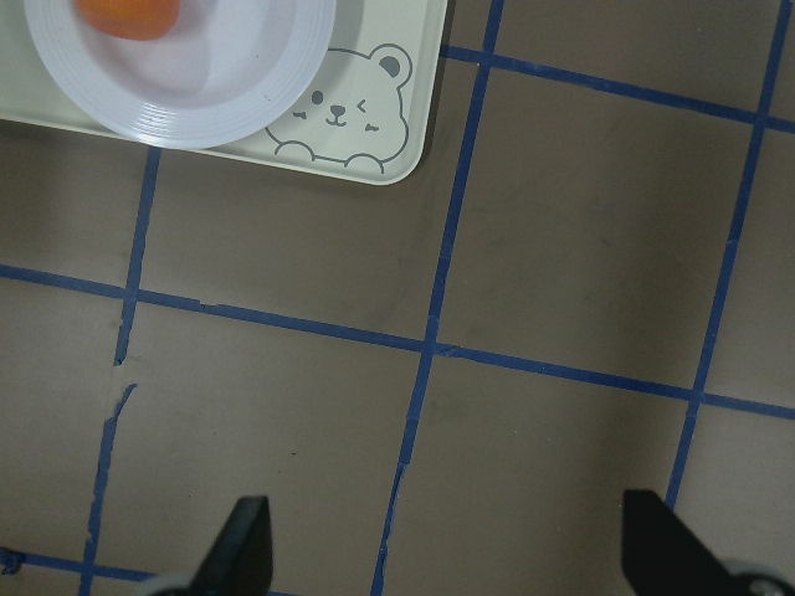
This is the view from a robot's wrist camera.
The lateral move that lines the hand up with the orange is 21 cm left.
To be level with the orange, the gripper must still advance 28 cm.
